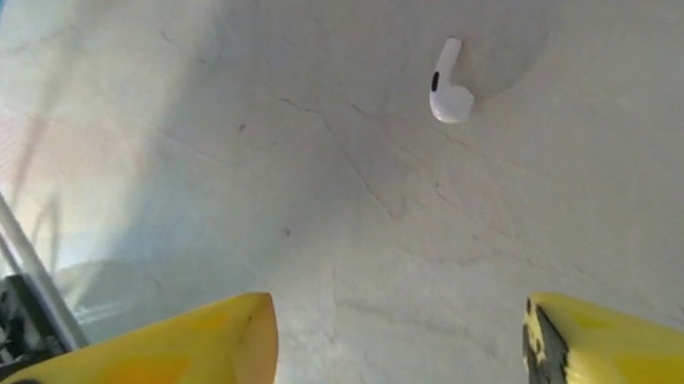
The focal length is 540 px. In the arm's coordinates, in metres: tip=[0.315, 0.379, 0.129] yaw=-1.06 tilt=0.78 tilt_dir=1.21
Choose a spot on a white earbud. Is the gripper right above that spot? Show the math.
White earbud: at (449, 100)
Spot straight below the gripper: (574, 246)
Gap right in the image ~ -0.041 m
Gap up in the image ~ 0.053 m
Image right, in the arm's axes = (cos(yaw), sin(yaw)) = (cos(-1.06), sin(-1.06)) = (0.489, -0.872)
Image up, in the arm's axes = (-sin(yaw), cos(yaw)) = (0.872, 0.489)
Move = gap right * image right + gap up * image up = -0.041 * (0.489, -0.872) + 0.053 * (0.872, 0.489) = (0.026, 0.062) m
Target = tip + move = (0.315, 0.379) + (0.026, 0.062) = (0.341, 0.441) m
Length of the move = sqrt(0.026**2 + 0.062**2) = 0.067 m
Lined up (within 0.02 m)? 0.067 >= 0.02, so no
